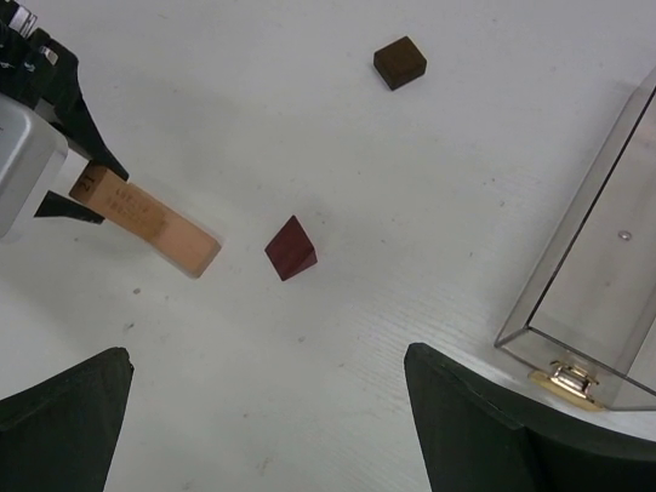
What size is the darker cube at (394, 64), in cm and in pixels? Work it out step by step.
Real span ≈ 3.4 cm
Edges: (378, 74), (419, 52)
Span in the image = √((419 − 378)² + (74 − 52)²) = 47 px
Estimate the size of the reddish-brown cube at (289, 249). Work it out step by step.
Real span ≈ 3.2 cm
Edges: (279, 231), (301, 270)
Span in the image = √((301 − 279)² + (270 − 231)²) = 45 px
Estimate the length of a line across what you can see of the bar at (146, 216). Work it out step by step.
Real span ≈ 2.9 cm
Edges: (135, 234), (158, 200)
Span in the image = √((158 − 135)² + (234 − 200)²) = 41 px
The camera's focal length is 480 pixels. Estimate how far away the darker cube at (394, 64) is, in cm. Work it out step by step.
Depth = focal length × real span ÷ span in the image = 480 × 3.4 ÷ 47 = 34.7 cm
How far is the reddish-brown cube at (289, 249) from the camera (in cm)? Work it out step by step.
Depth = focal length × real span ÷ span in the image = 480 × 3.2 ÷ 45 = 34.1 cm
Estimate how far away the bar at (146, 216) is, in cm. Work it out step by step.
Depth = focal length × real span ÷ span in the image = 480 × 2.9 ÷ 41 = 34.0 cm
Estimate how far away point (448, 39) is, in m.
0.373
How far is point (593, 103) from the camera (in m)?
0.342
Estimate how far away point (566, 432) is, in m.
0.078
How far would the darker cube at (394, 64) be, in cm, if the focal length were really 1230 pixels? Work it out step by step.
Depth = focal length × real span ÷ span in the image = 1230 × 3.4 ÷ 47 = 89.0 cm
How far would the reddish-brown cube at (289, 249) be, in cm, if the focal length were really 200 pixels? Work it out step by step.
Depth = focal length × real span ÷ span in the image = 200 × 3.2 ÷ 45 = 14.2 cm
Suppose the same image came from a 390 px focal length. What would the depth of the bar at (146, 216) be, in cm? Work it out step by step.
Depth = focal length × real span ÷ span in the image = 390 × 2.9 ÷ 41 = 27.6 cm
